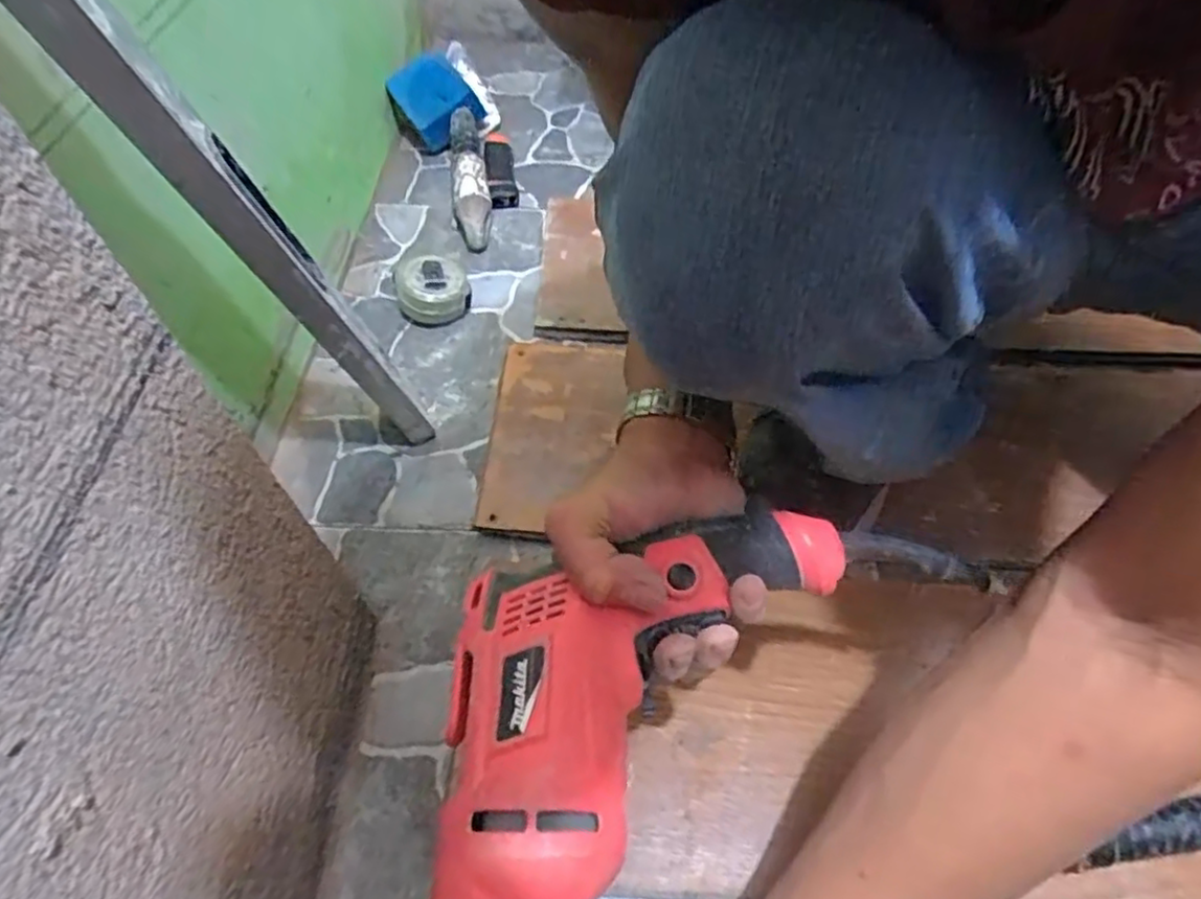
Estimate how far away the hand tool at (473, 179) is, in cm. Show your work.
Edges: (466, 107), (471, 251)
Physical size across the view ≈ 15.6 cm
Apparent size = √((471 − 466)² + (251 − 107)²) = 144 px
Focal length ≈ 710 px
Depth = focal length × physical size ÷ apparent size = 710 × 15.6 ÷ 144 = 76.9 cm
